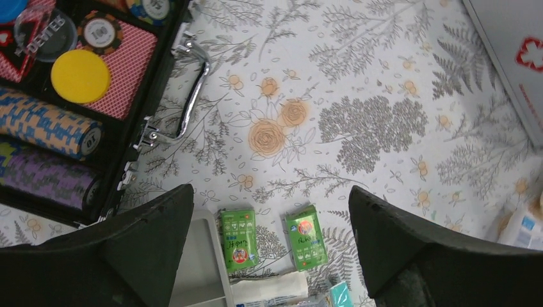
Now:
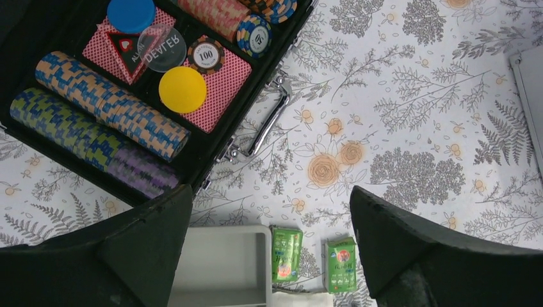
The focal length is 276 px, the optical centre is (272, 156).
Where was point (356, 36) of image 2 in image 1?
out of view
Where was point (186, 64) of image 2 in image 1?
[79, 48]
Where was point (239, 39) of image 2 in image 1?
[131, 5]
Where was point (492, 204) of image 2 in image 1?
[463, 140]
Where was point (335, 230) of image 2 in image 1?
[293, 201]
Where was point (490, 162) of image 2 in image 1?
[450, 93]
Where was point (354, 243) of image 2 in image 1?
[315, 212]
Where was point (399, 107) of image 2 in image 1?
[338, 51]
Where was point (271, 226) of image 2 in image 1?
[219, 211]
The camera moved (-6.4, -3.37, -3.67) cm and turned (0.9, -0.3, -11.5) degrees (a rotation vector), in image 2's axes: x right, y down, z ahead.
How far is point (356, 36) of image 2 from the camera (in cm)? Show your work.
In image 1: out of view, so can't triangulate
Depth by eye: about 34.0 cm
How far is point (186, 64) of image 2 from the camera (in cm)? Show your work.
In image 1: (79, 48)
Lens distortion: small
Without the rotation = (79, 48) rotated by (-0.9, 0.3, 11.5) degrees = (107, 18)
Shift in x = 107 - 186 = -79 px
Pixels from centre = 107 - 272 = -165 px
Depth = (focal length * move right - pixels from centre * move ahead) / shift = (276 * (-6.4) - (-165) * (-3.67)) / (-79) = (-1766.4 - 605.55) / (-79) = -2371.95 / (-79) = 30.0 cm
